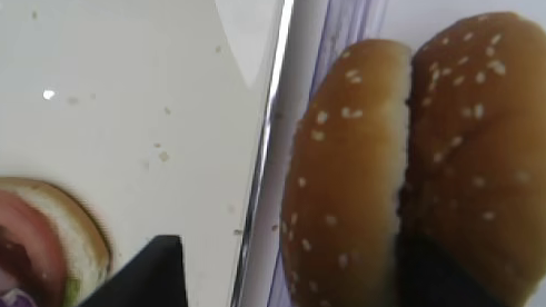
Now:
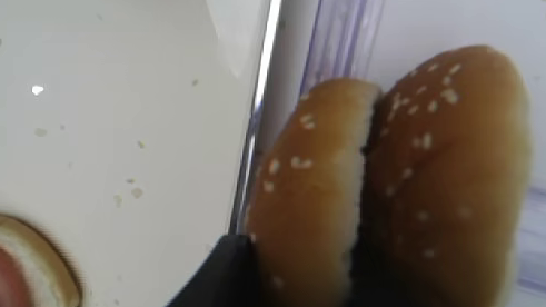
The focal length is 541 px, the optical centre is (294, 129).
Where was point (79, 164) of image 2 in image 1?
[109, 130]
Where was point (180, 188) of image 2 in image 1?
[204, 151]
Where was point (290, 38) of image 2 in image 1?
[307, 5]
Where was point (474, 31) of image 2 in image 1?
out of view
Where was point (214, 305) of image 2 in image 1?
on the gripper
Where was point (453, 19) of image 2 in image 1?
out of view
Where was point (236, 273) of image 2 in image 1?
on the gripper
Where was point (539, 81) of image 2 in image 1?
hidden
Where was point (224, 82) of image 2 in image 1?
[245, 49]
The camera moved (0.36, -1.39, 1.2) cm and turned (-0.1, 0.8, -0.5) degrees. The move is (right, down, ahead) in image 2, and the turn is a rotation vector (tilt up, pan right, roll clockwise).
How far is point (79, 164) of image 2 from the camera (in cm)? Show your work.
In image 1: (109, 130)
Lens distortion: small
Without the rotation = (109, 130) rotated by (0.1, -0.8, 0.5) degrees = (101, 127)
Parallax in y = 127 − 164 = -37 px
Pixels from centre = 127 − 129 = -2 px
Depth = (focal length × move down − pixels from centre × move ahead) / parallax = (541 × (-1.39) − (-2) × 1.2) / (-37) = (-751.99 − (-2.4)) / (-37) = -749.59 / (-37) = 20.3 cm
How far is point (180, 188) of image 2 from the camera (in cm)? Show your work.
In image 1: (204, 151)
Lens distortion: small
Without the rotation = (204, 151) rotated by (0.1, -0.8, 0.5) degrees = (196, 149)
Parallax in y = 149 − 188 = -39 px
Pixels from centre = 149 − 129 = 20 px
Depth = (focal length × move down − pixels from centre × move ahead) / parallax = (541 × (-1.39) − 20 × 1.2) / (-39) = (-751.99 − 24) / (-39) = -775.99 / (-39) = 19.9 cm
